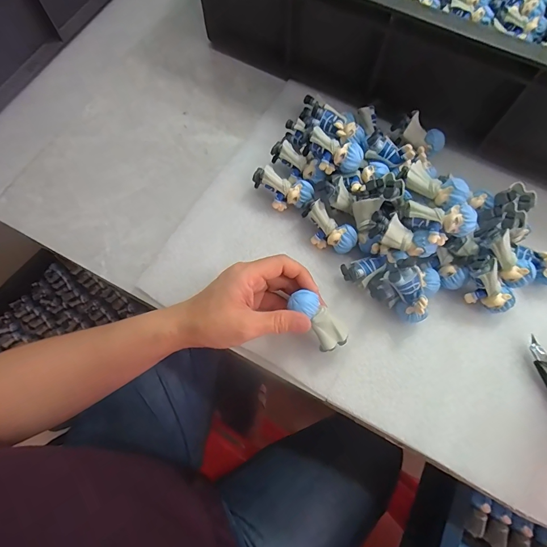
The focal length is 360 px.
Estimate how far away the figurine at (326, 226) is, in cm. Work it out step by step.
Opposite edges: (304, 209), (351, 249)
True size ≈ 6.1 cm
Apparent size = √((351 - 304)² + (249 - 209)²) = 62 px
Depth = focal length × true size / apparent size = 360 × 6.1 / 62 = 35.4 cm
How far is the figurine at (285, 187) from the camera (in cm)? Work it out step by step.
Opposite edges: (252, 174), (314, 200)
True size ≈ 6.8 cm
Apparent size = √((314 - 252)² + (200 - 174)²) = 67 px
Depth = focal length × true size / apparent size = 360 × 6.8 / 67 = 36.5 cm
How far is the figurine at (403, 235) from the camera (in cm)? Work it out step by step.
Opposite edges: (371, 220), (437, 248)
True size ≈ 6.4 cm
Apparent size = √((437 - 371)² + (248 - 220)²) = 72 px
Depth = focal length × true size / apparent size = 360 × 6.4 / 72 = 32.0 cm
